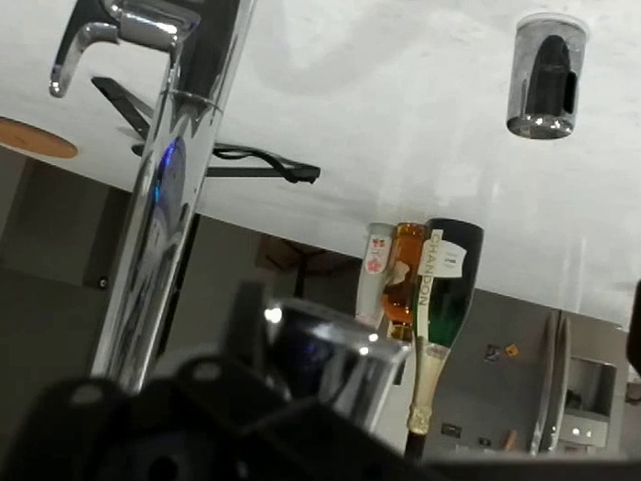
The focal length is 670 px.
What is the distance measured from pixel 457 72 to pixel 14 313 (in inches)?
252.45

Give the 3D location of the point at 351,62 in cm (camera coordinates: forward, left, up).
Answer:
(57.2, -2.6, 15.2)

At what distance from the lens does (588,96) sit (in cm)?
53.0

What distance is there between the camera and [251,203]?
4.530ft

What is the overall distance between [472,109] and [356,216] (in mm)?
652

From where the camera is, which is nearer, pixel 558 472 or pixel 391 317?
pixel 558 472

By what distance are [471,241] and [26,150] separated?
0.90 meters

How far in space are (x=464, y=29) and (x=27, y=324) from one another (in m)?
6.43

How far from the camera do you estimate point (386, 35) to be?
0.51 meters

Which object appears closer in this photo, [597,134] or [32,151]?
[597,134]

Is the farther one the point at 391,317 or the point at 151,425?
the point at 391,317

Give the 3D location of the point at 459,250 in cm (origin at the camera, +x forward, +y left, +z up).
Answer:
(104.3, -21.5, -1.5)

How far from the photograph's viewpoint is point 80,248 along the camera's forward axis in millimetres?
5791

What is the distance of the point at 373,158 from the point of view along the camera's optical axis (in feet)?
2.77

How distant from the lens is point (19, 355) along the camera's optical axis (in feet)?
20.30

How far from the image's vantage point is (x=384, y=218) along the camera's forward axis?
3.986 feet

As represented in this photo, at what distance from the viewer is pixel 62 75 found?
1.211 ft

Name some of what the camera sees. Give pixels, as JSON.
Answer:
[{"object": "spout", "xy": [330, 352]}]
